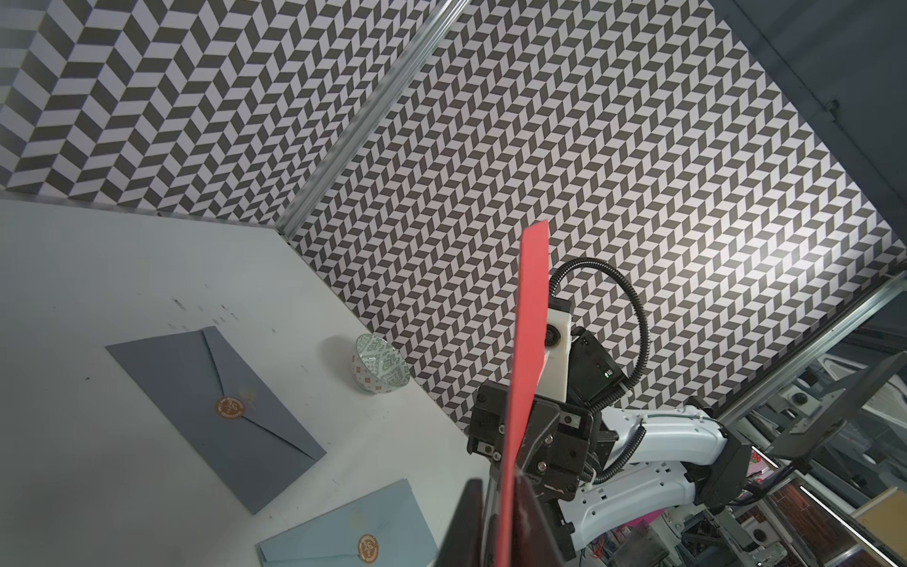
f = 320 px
Q: To centre the envelope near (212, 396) in a zoomed-in view, which direction should the image itself be dragged, right or left?
A: right
Q: Does a band rising from the image's bottom edge touch the envelope before it touches the round orange seal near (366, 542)?
A: no
Q: Which is horizontally closer to the right edge of the image, the envelope or the round orange seal?
A: the round orange seal
Q: Reading the photo as a north-up map, which of the round orange seal or the envelope would you reach first when walking in from its northern edge?
A: the envelope
